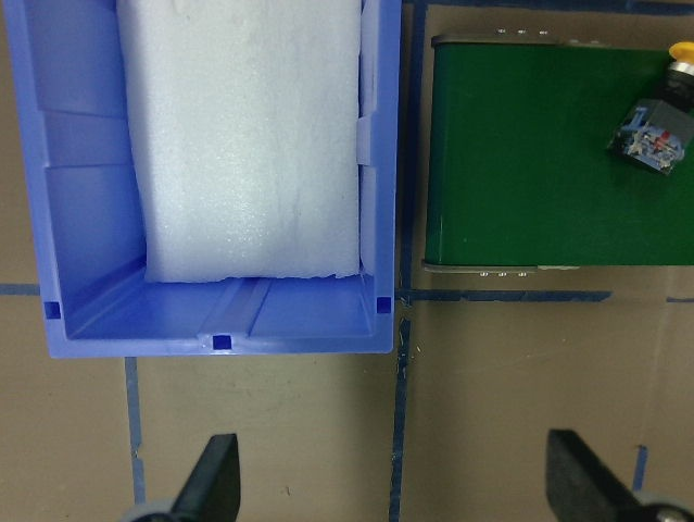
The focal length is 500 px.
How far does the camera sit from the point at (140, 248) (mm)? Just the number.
389

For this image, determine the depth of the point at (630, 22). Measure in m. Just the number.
0.396

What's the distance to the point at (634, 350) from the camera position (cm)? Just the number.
45.9

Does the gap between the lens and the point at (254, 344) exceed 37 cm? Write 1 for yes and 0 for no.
0

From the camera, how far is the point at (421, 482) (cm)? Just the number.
47.7

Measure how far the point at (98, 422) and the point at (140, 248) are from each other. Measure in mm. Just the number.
177

